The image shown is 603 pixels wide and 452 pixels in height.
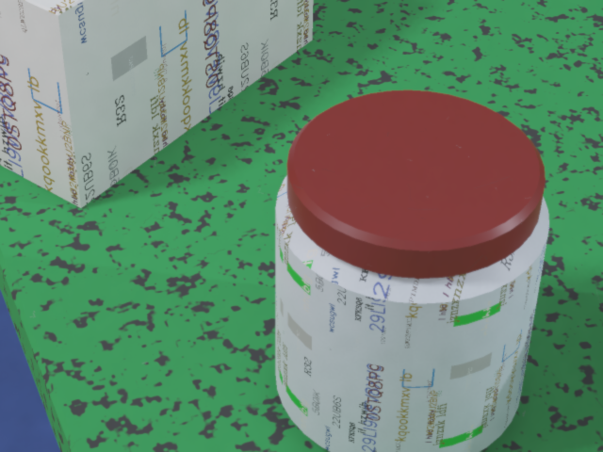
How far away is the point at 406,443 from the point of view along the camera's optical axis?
456mm

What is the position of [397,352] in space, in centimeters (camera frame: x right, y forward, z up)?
(3.0, 42.9, -3.9)

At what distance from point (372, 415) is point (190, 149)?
19.9cm

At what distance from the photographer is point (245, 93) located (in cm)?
64.1

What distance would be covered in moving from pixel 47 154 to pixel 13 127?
20mm

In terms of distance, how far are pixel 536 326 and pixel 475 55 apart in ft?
0.611

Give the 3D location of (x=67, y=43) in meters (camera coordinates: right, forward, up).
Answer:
(-0.089, 0.526, 0.069)

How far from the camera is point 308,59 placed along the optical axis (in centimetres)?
66.3

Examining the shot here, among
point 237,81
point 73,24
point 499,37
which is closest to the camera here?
point 73,24

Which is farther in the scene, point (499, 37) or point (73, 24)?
point (499, 37)

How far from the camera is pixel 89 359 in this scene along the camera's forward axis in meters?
0.511

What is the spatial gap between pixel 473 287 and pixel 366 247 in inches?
1.41

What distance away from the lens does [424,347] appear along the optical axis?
0.427m

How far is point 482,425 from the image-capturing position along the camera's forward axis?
0.462 meters

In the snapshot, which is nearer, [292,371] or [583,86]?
[292,371]

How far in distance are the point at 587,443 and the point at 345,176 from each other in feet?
0.450

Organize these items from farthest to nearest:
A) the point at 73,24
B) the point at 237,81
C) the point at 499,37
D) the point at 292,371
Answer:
the point at 499,37 > the point at 237,81 > the point at 73,24 > the point at 292,371

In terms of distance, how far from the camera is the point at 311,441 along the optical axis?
482 mm

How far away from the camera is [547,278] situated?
54.7cm

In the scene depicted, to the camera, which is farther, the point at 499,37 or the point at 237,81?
the point at 499,37

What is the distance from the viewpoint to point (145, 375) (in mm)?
505

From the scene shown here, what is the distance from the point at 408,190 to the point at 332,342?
0.055 metres

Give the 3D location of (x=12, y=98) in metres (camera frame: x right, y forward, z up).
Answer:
(-0.118, 0.563, 0.052)
